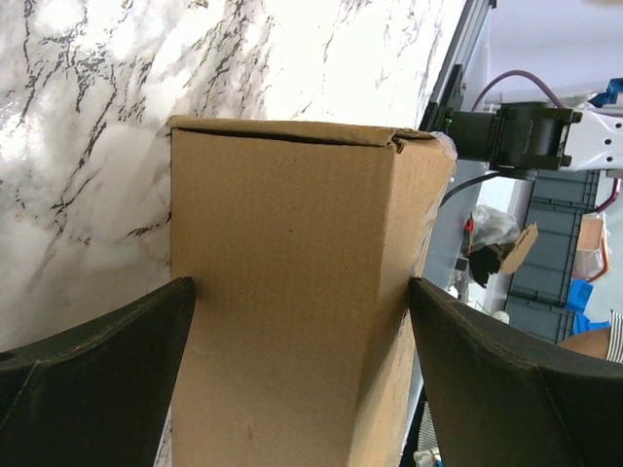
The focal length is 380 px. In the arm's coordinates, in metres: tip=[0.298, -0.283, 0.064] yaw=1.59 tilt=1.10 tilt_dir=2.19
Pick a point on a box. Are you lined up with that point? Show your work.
Box: at (304, 219)
Where the gripper would land if lowered straight down: (297, 286)
Offset right in the picture ~ -0.015 m
Offset up in the picture ~ 0.033 m
Picture right, in the arm's axes = (cos(yaw), sin(yaw)) = (cos(1.59), sin(1.59)) = (-0.019, 1.000)
Picture up, in the arm's axes = (-sin(yaw), cos(yaw)) = (-1.000, -0.019)
Move = offset right * picture right + offset up * picture up = -0.015 * (-0.019, 1.000) + 0.033 * (-1.000, -0.019) = (-0.033, -0.016) m
Goal = tip + move = (0.298, -0.283) + (-0.033, -0.016) = (0.265, -0.299) m
Length of the move = sqrt((-0.033)**2 + (-0.016)**2) = 0.037 m
Lined up (within 0.02 m)? 0.037 >= 0.02, so no
